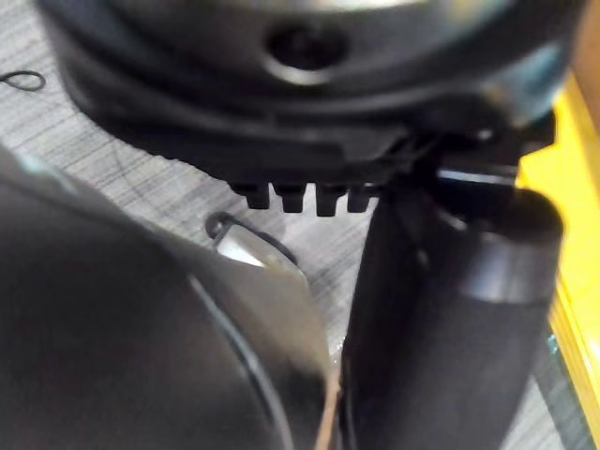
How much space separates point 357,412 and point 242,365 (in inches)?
1.67

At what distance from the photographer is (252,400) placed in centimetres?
8.8

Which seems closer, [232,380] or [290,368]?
[232,380]

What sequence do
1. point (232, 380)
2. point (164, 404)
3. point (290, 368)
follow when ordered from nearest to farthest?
point (164, 404) → point (232, 380) → point (290, 368)

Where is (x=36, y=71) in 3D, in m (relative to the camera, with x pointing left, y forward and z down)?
(0.466, 0.459, -0.285)

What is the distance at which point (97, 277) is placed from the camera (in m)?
0.07

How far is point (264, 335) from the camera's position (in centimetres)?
11.5

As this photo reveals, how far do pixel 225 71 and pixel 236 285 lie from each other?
0.09 m

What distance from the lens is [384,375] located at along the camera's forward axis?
0.182ft

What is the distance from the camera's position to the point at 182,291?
90mm

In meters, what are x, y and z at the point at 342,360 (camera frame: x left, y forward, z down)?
(-0.008, 0.076, 0.033)

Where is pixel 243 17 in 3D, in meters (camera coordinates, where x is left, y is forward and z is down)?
(0.010, 0.038, -0.031)

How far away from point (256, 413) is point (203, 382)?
22 millimetres

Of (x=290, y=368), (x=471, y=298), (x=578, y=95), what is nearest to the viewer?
(x=471, y=298)

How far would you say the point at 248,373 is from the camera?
0.09m

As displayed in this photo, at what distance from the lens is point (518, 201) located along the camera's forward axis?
4.5cm

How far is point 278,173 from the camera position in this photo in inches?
2.56

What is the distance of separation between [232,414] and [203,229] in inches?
20.41

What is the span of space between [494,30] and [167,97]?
0.05 meters

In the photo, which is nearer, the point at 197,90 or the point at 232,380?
the point at 197,90

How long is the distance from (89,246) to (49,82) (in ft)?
2.02

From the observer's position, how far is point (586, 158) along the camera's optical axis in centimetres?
48.8
